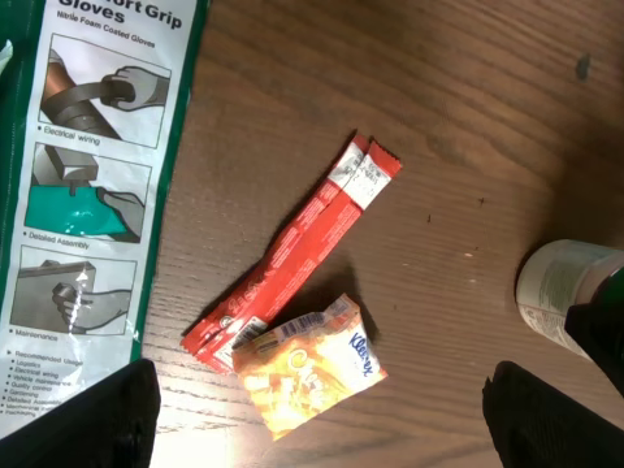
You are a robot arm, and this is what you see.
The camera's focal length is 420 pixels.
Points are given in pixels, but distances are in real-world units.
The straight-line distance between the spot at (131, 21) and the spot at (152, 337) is sixteen centimetres.
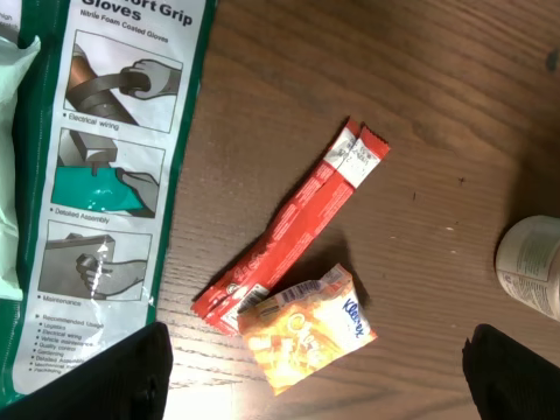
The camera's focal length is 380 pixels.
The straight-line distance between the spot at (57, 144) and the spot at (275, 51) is thirteen centimetres.
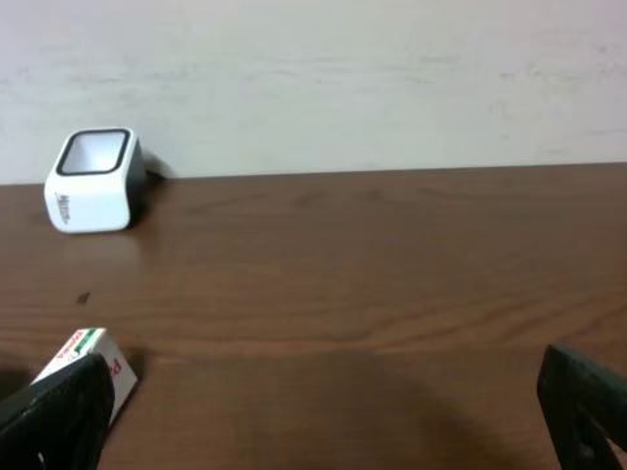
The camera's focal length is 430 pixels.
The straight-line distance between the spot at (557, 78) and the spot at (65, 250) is sixty-five centimetres.
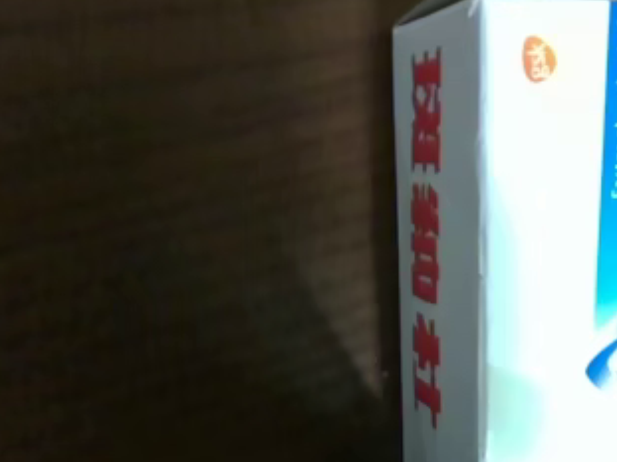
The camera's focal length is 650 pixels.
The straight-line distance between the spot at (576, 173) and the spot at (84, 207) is six centimetres.
